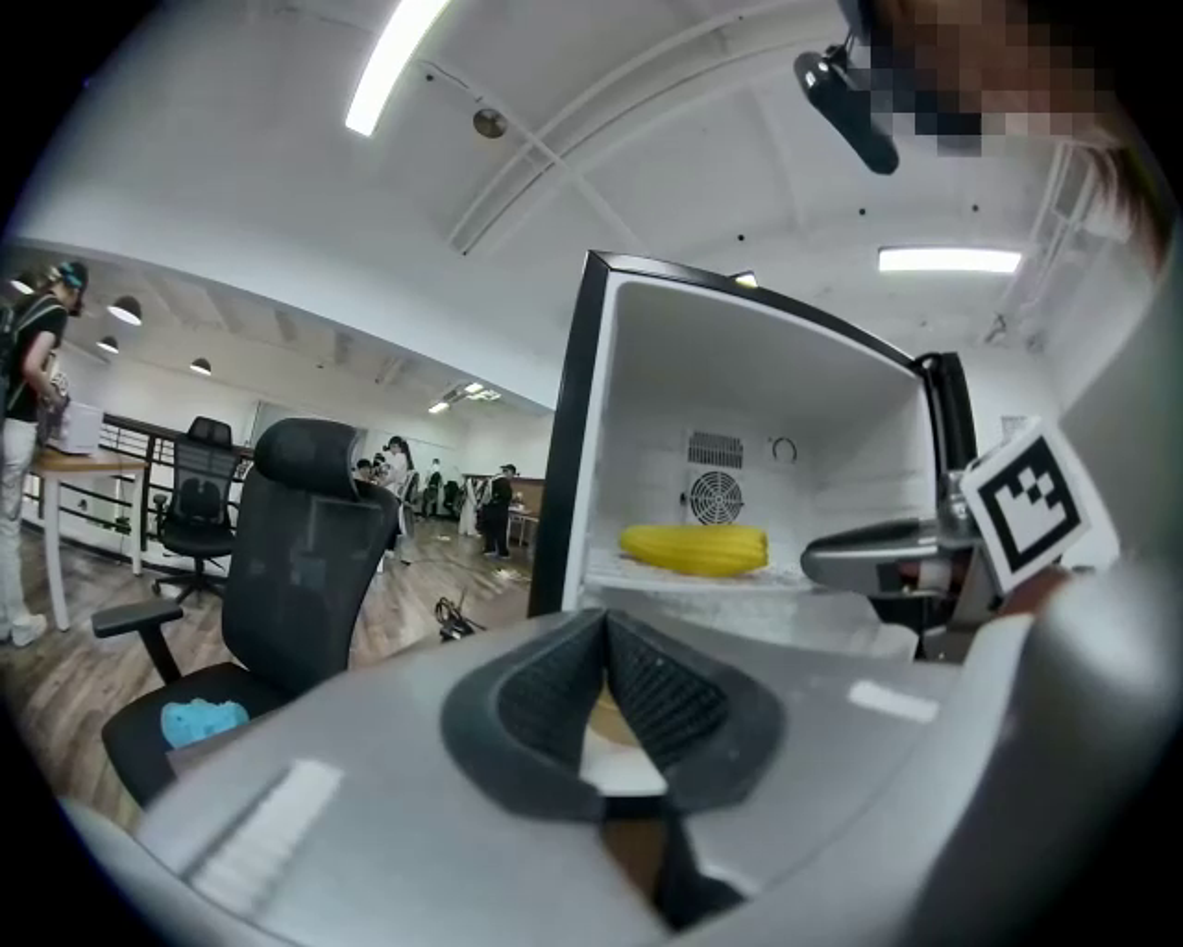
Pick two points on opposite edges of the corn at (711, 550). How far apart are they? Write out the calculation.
Real span ≈ 14.8 cm
Endpoints: (621, 550), (768, 550)
Span in the image = 768 - 621 = 147 px
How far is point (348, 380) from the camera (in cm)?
347.3
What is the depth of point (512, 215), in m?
1.978
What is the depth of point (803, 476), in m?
0.396
